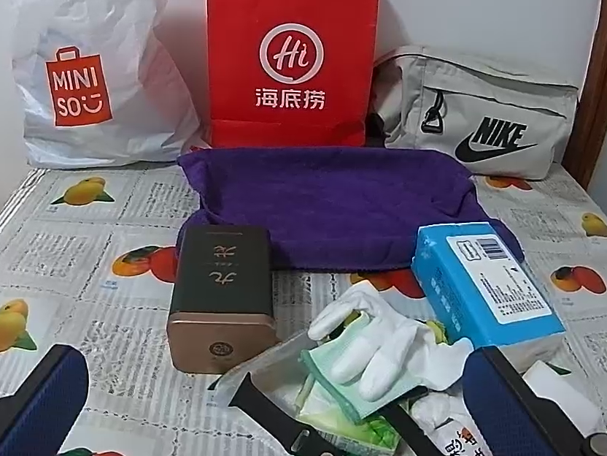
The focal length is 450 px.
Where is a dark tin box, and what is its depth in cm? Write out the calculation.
Location: (219, 299)
Edges: (172, 295), (272, 305)
Apparent size = √((272 - 172)² + (305 - 295)²) = 100 px
Physical size ≈ 7.7 cm
Distance from the camera = focal length × physical size / apparent size = 450 × 7.7 / 100 = 34.6 cm
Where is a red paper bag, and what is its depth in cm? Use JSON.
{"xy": [292, 58], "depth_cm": 57.4}
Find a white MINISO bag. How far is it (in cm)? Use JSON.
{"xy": [95, 65], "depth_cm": 48.8}
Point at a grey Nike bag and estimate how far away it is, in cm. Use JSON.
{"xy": [481, 123], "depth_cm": 60.2}
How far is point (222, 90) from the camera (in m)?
0.606
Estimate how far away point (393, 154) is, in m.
0.616
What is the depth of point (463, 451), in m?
0.280
